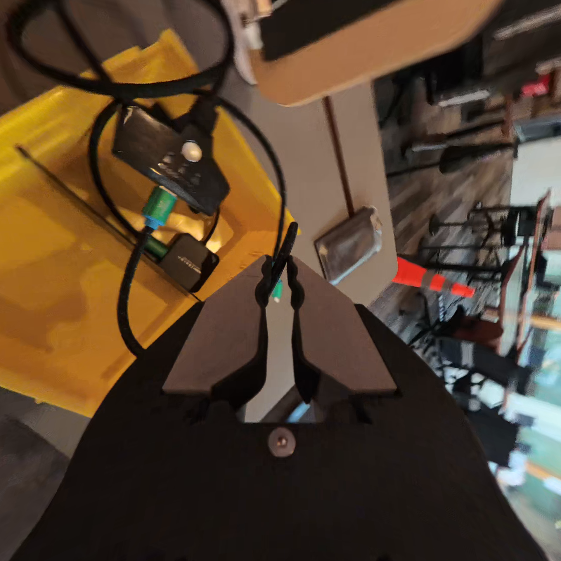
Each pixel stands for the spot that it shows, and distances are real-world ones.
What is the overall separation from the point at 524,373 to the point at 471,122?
3.02 meters

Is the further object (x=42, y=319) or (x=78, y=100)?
(x=42, y=319)

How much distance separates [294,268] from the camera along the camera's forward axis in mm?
121

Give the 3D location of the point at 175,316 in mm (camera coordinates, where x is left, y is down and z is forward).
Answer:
(140, 47, 312)

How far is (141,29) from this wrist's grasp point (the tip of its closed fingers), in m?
0.32

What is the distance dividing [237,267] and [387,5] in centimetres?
29.5

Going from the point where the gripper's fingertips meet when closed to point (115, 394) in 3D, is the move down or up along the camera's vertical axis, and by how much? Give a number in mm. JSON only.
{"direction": "down", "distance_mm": 44}

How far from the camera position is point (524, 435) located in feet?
15.74

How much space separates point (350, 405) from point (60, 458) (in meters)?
1.31

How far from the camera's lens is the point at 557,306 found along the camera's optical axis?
4662 mm

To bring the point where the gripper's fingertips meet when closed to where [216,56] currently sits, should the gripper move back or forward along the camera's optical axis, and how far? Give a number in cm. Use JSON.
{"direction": "forward", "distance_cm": 15.5}

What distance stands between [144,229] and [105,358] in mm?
171

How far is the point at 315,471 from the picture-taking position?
4.5 cm

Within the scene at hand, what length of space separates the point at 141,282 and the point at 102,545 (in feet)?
0.95

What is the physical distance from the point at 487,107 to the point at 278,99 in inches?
177.86

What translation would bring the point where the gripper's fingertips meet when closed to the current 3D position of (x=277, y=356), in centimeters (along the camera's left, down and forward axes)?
(0.5, 15.6, 29.1)

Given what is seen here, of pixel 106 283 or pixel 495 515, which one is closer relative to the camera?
pixel 495 515

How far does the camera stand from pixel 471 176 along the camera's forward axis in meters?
3.39

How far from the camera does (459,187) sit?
313.5cm

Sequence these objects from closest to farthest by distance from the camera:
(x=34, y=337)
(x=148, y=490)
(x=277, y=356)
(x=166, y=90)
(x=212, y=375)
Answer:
1. (x=148, y=490)
2. (x=212, y=375)
3. (x=166, y=90)
4. (x=34, y=337)
5. (x=277, y=356)

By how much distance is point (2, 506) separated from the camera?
2.585 ft

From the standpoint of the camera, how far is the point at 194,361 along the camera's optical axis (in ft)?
0.23

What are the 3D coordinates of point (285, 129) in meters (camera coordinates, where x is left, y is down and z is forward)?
(-0.009, -0.251, 0.390)

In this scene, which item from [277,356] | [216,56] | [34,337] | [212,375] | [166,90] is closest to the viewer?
[212,375]

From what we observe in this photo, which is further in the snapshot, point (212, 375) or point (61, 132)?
point (61, 132)

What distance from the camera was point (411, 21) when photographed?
0.21 metres

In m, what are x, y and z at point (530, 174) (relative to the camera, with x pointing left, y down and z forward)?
(-5.146, -2.181, 4.846)
